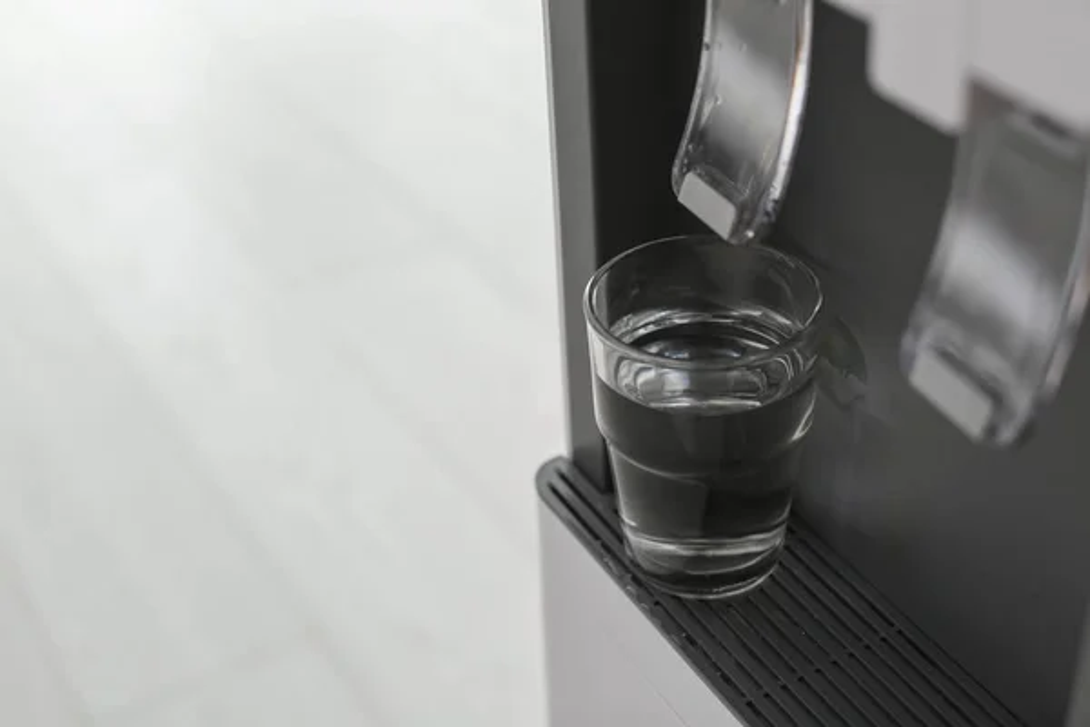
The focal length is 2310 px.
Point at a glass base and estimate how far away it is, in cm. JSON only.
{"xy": [707, 562], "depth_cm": 78.5}
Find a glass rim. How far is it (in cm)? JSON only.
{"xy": [702, 364], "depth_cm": 74.0}
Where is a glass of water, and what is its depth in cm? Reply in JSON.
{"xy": [703, 404], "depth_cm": 75.4}
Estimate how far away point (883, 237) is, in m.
0.728
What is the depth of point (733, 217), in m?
0.691
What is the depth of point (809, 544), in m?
0.818
